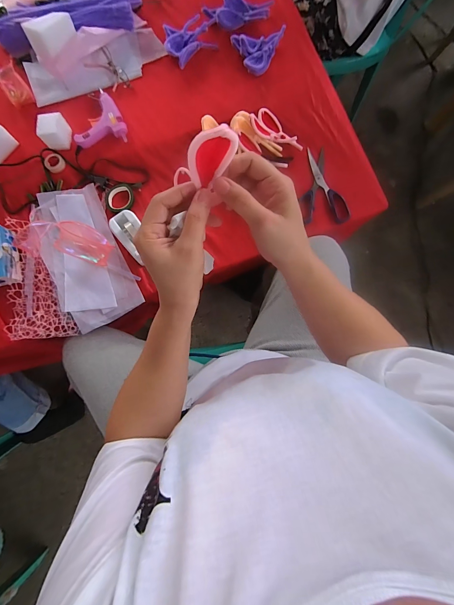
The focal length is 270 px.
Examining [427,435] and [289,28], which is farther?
[289,28]

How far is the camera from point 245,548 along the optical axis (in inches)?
6.84

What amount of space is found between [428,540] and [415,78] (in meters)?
1.71

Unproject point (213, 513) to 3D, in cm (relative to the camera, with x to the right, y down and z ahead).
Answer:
(-0.9, 13.7, 19.4)

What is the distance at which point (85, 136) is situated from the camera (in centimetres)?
53.1

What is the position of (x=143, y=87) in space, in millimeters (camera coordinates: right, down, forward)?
(-186, -486, 566)

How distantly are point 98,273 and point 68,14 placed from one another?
547 millimetres

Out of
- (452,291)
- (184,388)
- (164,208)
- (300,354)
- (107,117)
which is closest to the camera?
(164,208)

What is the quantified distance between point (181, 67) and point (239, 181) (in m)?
0.48

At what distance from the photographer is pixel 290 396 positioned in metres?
0.27

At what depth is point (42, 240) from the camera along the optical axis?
20.19 inches

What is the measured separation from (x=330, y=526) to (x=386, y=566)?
0.098ft

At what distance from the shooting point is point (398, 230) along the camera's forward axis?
1.12 meters

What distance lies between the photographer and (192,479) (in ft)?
0.71

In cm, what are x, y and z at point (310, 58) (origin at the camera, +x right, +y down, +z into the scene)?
(19.1, -56.7, 58.2)

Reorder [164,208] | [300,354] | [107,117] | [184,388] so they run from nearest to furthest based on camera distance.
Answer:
[164,208] < [184,388] < [300,354] < [107,117]

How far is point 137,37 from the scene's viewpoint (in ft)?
1.89

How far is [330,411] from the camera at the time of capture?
239mm

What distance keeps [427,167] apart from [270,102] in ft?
3.29

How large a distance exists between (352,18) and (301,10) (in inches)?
5.17

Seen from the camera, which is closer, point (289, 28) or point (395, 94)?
point (289, 28)

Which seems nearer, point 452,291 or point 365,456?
point 365,456

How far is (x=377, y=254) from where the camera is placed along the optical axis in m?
1.09
